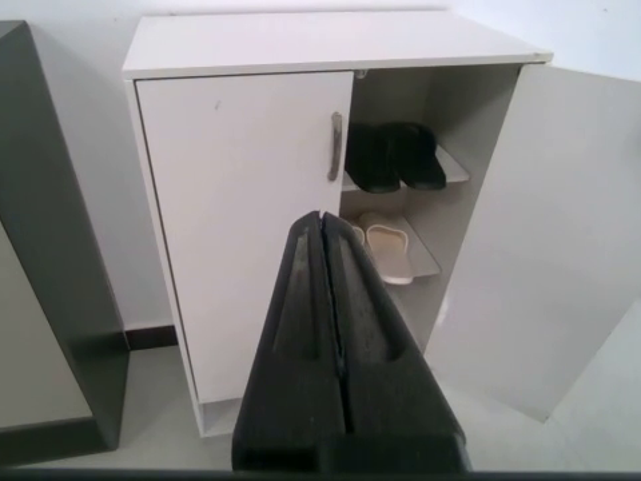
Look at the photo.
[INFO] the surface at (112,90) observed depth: 30.3 inches
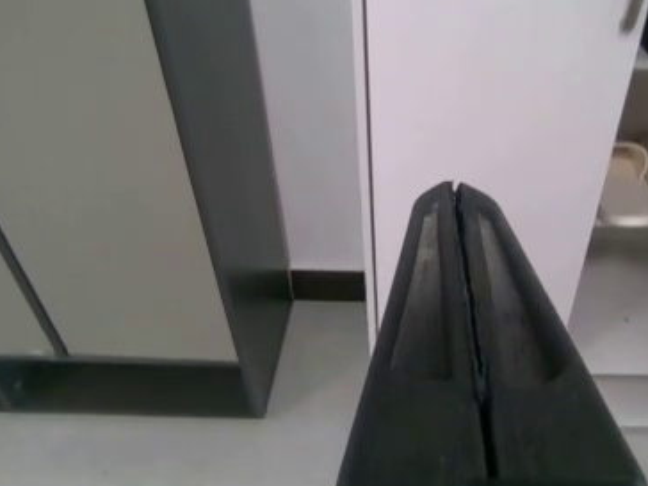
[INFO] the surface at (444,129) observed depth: 23.9 inches
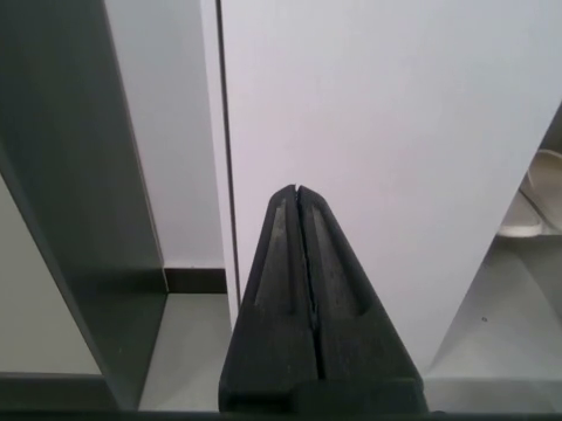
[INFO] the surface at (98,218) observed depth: 20.1 inches
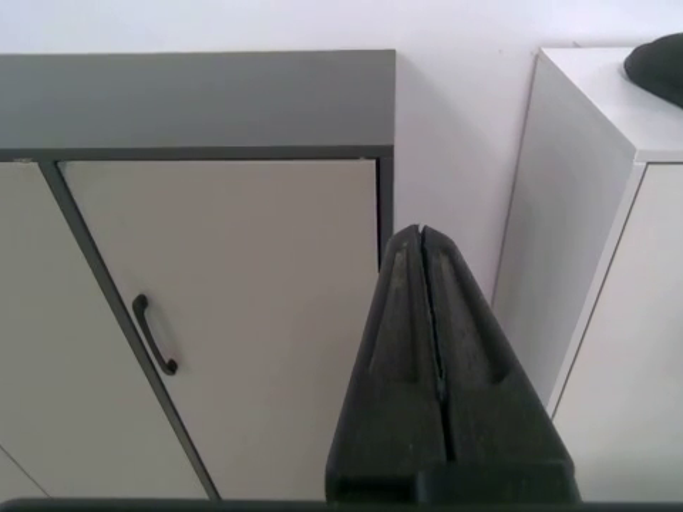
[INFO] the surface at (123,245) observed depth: 17.2 inches
